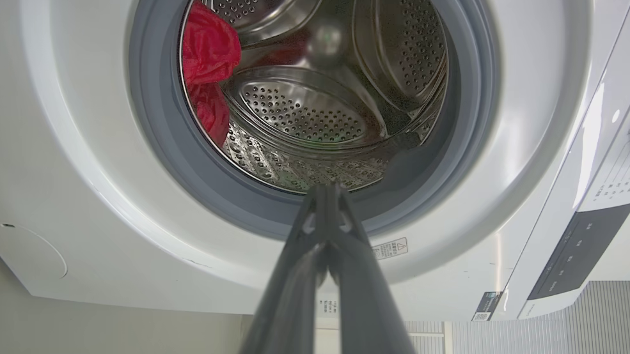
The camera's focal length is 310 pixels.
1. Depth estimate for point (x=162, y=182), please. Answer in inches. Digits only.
14.9
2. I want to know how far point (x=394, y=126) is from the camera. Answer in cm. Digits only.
70.6
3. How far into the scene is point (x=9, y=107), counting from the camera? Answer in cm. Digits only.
31.7
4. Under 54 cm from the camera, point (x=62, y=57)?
Yes.
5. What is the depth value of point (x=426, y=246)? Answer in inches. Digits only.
15.3
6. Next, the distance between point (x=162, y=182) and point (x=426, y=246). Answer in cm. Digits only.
32.9
